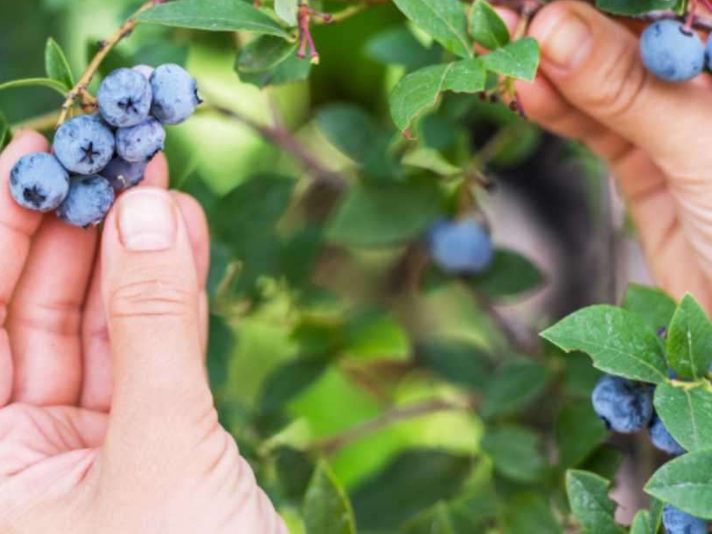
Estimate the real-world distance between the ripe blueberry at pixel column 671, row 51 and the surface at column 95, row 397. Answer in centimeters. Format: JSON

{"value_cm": 14.8}

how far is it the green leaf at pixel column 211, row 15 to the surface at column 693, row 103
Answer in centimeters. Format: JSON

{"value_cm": 11.1}

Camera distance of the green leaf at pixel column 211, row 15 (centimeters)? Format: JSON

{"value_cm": 28.0}

